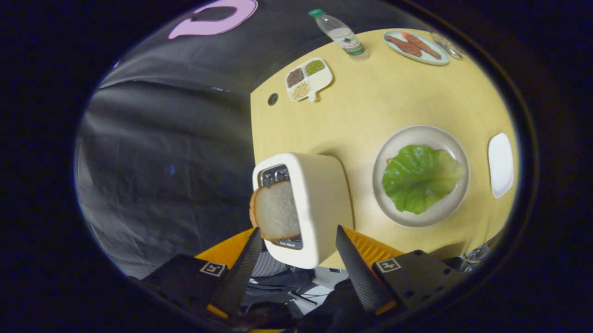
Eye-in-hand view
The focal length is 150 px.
<question>Can you tell how far the surface at (x=388, y=184) is from the camera? Report lengths in mm. Digits only.</question>
<answer>250</answer>
<question>how far behind the surface at (x=347, y=242), depth-wise, is the surface at (x=329, y=163)? Report lengths in mm. Digits only.</question>
<answer>173</answer>
<question>the depth at the surface at (x=321, y=63)? Report lengths in mm. Digits only.</question>
<answer>341</answer>
<question>Please tell me the depth of the surface at (x=327, y=161) as seen from the camera. Report lengths in mm. Digits only.</question>
<answer>283</answer>
<question>The surface at (x=401, y=151) is how far from the camera? Report lengths in mm. Digits only.</question>
<answer>242</answer>
<question>Estimate the camera's range to the surface at (x=401, y=175). Report lengths in mm. Digits only.</question>
<answer>238</answer>
<question>how far apart the surface at (x=401, y=151) and the surface at (x=401, y=175)
Report lengths in mm. Digits only.</question>
<answer>53</answer>
